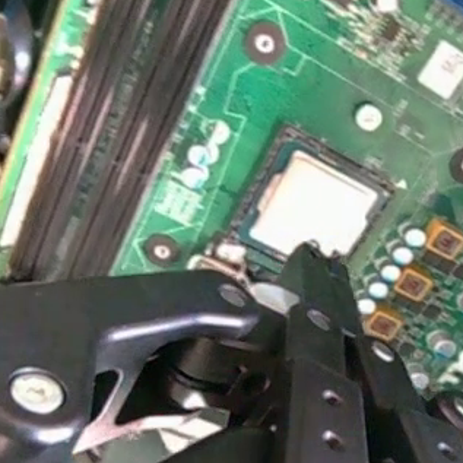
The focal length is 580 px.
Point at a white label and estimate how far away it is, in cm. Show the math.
Location: (449, 66)
Edges: (430, 60), (461, 81)
Size in the image = √((461 - 430)² + (81 - 60)²) = 37 px
Actual size ≈ 1.2 cm
Depth = focal length × actual size / size in the image = 580 × 1.2 / 37 = 18.8 cm
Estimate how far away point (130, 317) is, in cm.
9.3
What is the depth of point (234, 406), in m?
0.11
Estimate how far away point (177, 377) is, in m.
0.11
